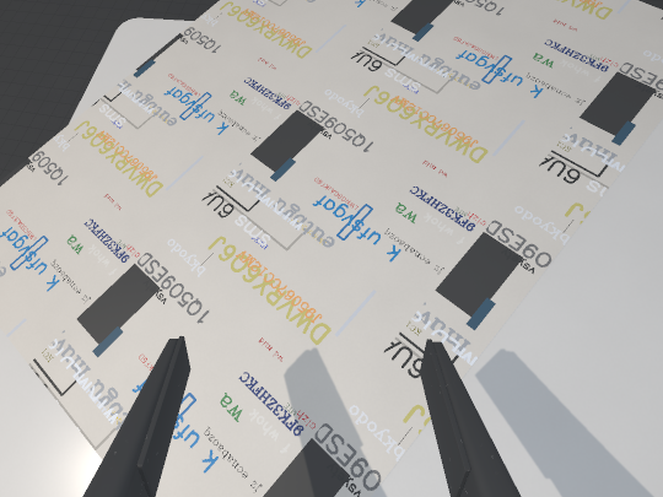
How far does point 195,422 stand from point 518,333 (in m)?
0.117

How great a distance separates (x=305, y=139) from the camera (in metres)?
0.202

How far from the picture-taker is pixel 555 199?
181 millimetres

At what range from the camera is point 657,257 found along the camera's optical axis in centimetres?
16.9

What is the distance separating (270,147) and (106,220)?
0.258 feet

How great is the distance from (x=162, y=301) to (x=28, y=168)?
10.1 cm

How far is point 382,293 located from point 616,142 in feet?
0.376

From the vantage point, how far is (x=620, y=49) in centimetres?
20.8

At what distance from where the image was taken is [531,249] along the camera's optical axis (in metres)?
0.173

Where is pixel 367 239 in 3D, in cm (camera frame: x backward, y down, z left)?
(-18.0, -0.3, -1.4)

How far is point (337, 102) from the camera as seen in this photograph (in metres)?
0.209

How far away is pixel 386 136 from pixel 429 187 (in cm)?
3.1

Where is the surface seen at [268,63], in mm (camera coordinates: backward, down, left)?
(-222, -91, 31)

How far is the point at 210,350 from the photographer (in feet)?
0.545

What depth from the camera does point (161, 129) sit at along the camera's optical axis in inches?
8.28

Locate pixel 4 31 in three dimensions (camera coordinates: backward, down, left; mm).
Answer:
(-248, -123, 186)

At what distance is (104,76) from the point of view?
0.746 ft

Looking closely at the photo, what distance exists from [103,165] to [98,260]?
49 mm
